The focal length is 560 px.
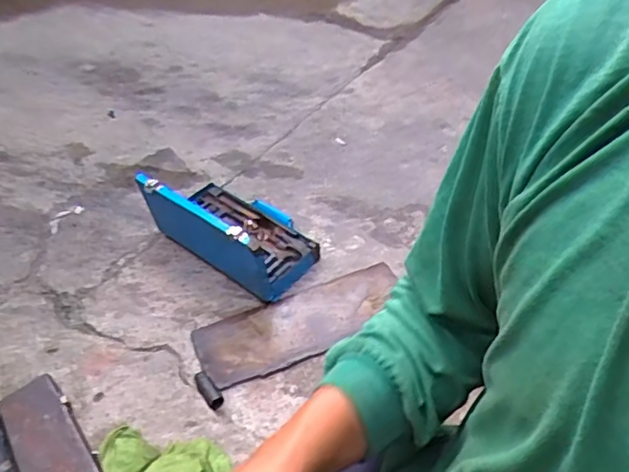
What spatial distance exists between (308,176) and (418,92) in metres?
0.49

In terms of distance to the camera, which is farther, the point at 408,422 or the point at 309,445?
the point at 408,422

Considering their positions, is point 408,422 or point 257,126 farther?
point 257,126

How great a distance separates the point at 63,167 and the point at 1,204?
0.620 feet

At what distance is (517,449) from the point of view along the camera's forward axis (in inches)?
11.36

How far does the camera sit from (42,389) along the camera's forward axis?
2.818 feet

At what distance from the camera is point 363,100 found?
1.65 m

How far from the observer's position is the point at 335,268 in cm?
112.5

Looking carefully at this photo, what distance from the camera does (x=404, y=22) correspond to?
214.0cm

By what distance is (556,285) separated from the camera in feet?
0.86

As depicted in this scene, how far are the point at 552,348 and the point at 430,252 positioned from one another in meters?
0.17

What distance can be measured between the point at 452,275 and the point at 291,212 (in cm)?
85.9

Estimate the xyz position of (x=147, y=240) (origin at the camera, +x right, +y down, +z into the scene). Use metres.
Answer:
(-0.371, 0.009, 1.240)

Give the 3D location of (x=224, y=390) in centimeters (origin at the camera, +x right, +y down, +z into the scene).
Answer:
(-14.8, 25.4, 92.0)

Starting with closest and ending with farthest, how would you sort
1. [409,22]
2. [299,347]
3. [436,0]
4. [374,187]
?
[299,347] → [374,187] → [409,22] → [436,0]

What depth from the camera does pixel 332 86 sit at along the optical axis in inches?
68.04

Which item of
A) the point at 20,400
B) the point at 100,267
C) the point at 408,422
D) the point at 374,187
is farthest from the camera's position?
the point at 374,187

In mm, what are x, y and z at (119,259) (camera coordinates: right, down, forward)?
(-415, 50, 1189)

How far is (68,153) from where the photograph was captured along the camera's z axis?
1567 millimetres

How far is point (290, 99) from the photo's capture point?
1681mm

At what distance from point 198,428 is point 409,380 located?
0.52 metres

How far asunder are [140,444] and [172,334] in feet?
0.85

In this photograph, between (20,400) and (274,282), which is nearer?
(20,400)
